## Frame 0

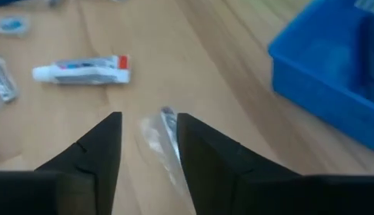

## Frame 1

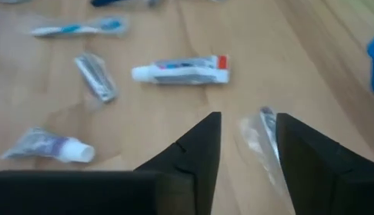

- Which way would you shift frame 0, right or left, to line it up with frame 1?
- right
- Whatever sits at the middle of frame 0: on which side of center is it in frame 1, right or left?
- right
